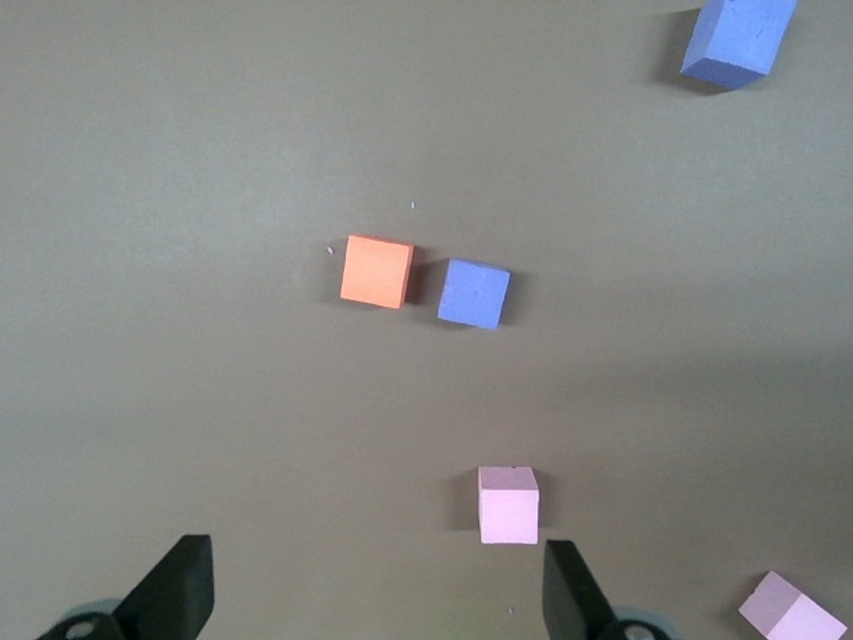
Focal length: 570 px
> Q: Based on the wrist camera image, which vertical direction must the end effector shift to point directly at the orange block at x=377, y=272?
up
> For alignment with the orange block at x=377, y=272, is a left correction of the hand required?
yes
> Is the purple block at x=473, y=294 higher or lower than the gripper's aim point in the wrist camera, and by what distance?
up 8.7 cm
